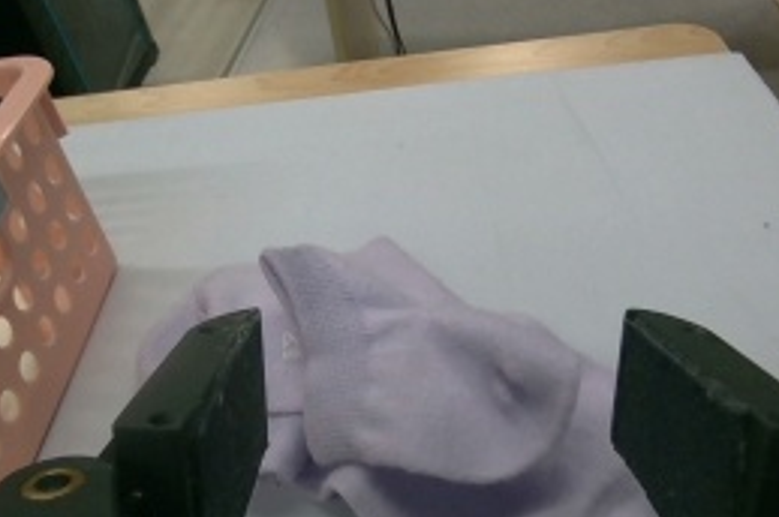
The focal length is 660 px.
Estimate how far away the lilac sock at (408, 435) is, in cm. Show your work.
Actual span ~ 6.4 cm
Opposite edges: (348, 504), (516, 312)
Apparent span = sqrt((516 - 348)**2 + (504 - 312)**2) = 255 px
Depth = focal length * actual span / apparent span = 660 * 6.4 / 255 = 16.6 cm
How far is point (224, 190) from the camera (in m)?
0.292
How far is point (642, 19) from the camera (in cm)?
177.1
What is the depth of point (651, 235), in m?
0.234
